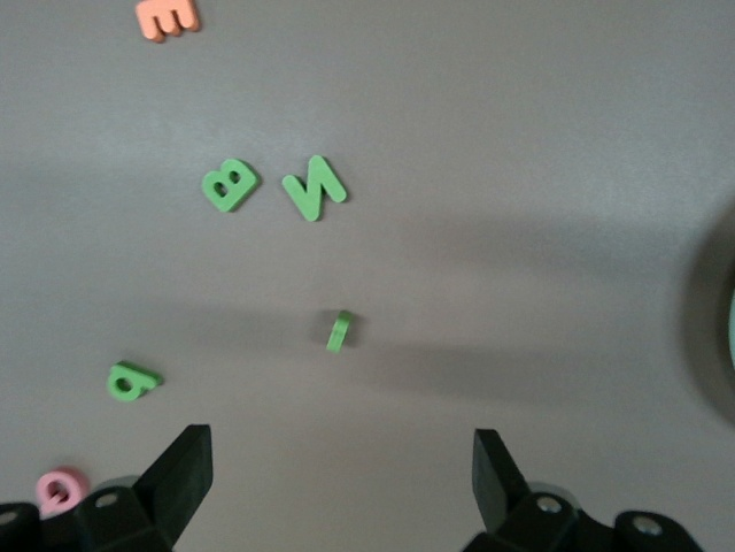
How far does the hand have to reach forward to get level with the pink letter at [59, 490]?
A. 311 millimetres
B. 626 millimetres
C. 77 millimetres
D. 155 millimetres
D
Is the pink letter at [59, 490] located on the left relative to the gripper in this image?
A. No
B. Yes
B
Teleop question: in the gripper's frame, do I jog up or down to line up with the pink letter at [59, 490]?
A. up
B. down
B
